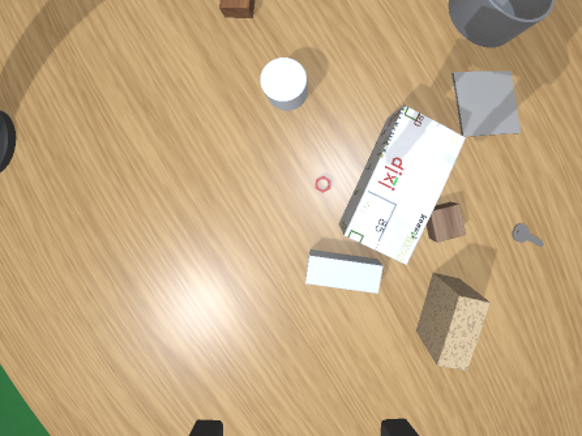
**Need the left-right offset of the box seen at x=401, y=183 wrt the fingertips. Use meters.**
Right by 0.10m

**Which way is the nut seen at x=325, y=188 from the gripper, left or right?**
Right

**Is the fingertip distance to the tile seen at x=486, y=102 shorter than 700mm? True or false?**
True

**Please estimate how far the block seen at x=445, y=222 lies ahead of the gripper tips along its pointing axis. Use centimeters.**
26cm

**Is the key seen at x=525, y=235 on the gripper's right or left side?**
Right

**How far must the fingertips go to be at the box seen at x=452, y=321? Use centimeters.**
27cm

